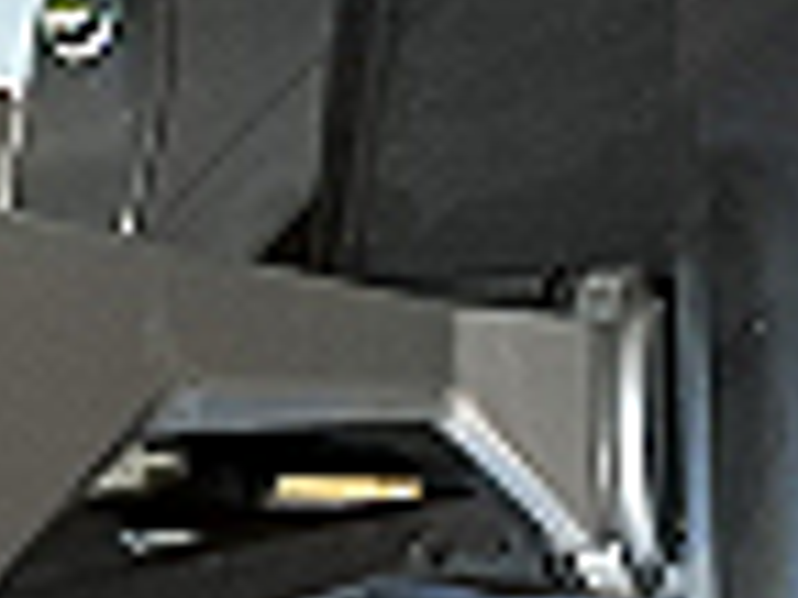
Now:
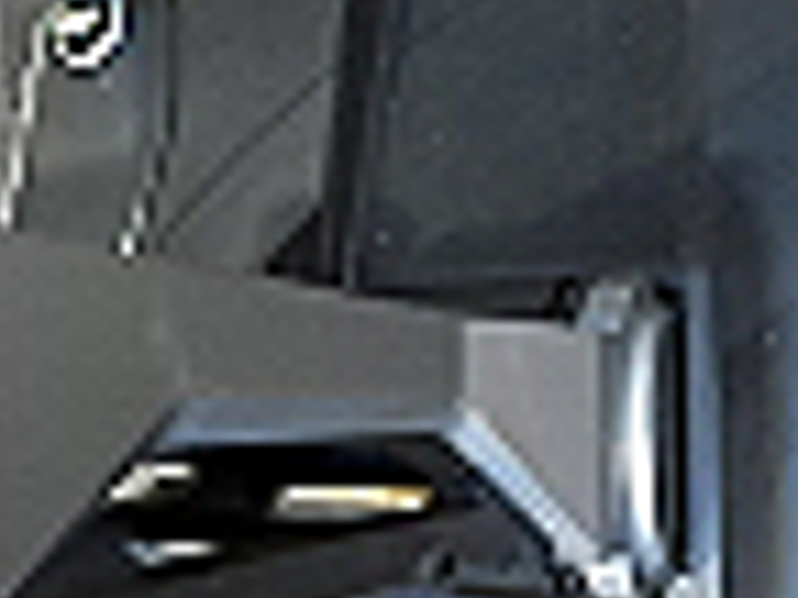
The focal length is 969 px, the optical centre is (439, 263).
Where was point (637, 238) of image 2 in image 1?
[628, 228]
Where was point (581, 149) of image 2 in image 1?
[573, 140]
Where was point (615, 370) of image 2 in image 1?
[606, 360]
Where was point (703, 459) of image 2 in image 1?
[694, 449]
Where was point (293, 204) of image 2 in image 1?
[289, 193]
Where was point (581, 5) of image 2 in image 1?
out of view
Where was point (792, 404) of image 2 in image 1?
[783, 394]
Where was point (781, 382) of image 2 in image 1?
[772, 372]
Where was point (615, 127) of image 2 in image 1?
[606, 117]
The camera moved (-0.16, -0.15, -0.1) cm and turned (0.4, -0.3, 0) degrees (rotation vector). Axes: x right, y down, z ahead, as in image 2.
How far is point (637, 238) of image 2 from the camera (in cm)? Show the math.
Same point in image 1: (628, 228)
Lens distortion: small
Without the rotation = (628, 228) rotated by (-0.4, 0.3, 0) degrees = (633, 235)
Parallax in x = 633 - 637 = -4 px, too small to triangulate
Depth ~ 45.2 cm
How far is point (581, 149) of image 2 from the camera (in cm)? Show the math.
Same point in image 1: (573, 140)
Lens distortion: small
Without the rotation = (573, 140) rotated by (-0.4, 0.3, 0) degrees = (578, 147)
Parallax in x = 578 - 581 = -3 px, too small to triangulate
Depth ~ 48.0 cm
